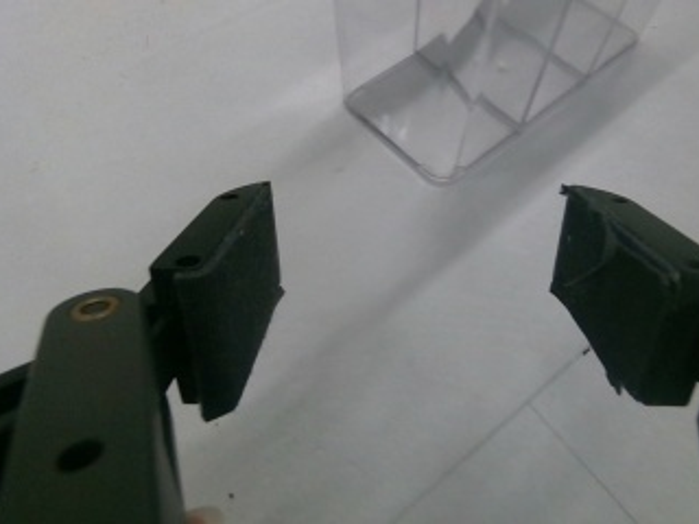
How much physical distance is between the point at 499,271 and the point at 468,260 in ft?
0.034

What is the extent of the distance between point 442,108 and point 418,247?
5.3 centimetres

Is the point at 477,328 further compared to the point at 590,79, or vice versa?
the point at 590,79

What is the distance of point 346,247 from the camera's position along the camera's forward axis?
0.522ft

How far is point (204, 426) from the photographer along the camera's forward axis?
0.442ft

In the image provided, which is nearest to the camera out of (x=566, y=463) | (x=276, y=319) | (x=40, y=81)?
(x=566, y=463)

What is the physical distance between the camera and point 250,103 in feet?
0.628

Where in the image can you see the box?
(492,75)

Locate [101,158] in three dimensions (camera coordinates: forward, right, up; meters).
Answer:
(0.182, -0.091, 0.038)

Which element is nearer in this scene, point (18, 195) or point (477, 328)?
point (477, 328)

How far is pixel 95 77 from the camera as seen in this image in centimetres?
20.3

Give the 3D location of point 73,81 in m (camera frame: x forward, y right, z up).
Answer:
(0.202, -0.112, 0.074)

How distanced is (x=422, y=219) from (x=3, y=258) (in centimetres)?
13.9

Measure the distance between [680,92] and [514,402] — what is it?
14.9 cm

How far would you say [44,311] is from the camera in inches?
6.05

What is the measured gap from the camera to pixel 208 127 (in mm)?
187

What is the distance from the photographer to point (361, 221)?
0.537 ft

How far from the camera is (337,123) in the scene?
185 millimetres
